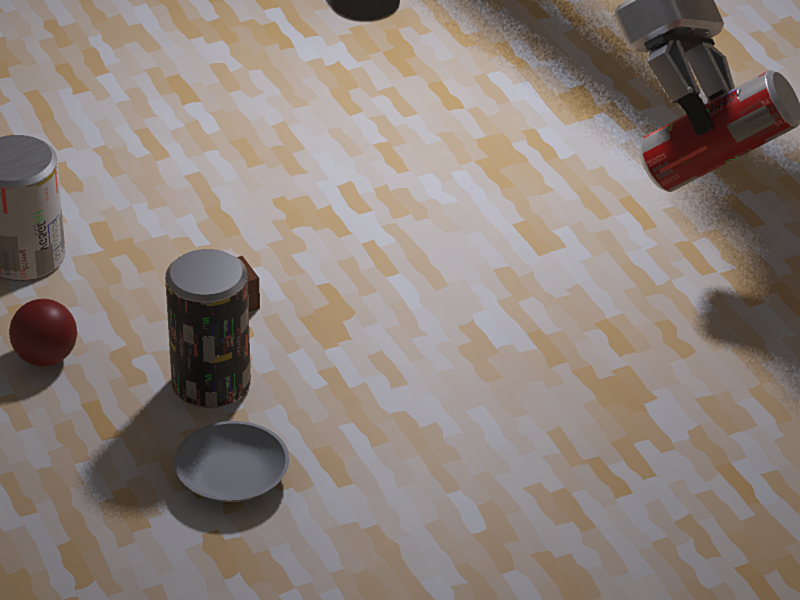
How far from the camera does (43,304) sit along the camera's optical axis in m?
2.065

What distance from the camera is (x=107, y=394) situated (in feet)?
6.774

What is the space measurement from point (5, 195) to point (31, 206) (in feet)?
0.083

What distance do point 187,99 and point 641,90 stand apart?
440 mm

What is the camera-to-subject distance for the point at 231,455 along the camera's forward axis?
6.578ft

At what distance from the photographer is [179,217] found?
7.379 ft

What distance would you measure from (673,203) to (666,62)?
9.88 inches

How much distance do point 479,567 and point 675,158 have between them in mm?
408

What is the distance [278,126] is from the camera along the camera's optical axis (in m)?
2.359

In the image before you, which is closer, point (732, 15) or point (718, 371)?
point (718, 371)

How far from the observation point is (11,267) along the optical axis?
2.162 metres

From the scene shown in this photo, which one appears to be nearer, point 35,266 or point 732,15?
point 35,266

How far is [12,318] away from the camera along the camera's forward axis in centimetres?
207.3

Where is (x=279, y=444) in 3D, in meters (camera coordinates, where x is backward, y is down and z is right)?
(-1.996, 0.116, -0.097)

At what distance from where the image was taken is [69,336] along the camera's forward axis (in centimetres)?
206.6

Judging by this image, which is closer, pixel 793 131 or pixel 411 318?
pixel 411 318

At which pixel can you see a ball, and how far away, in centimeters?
(43, 332), 205.3 centimeters

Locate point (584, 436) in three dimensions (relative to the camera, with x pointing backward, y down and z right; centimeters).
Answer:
(-203.4, 11.2, 15.1)
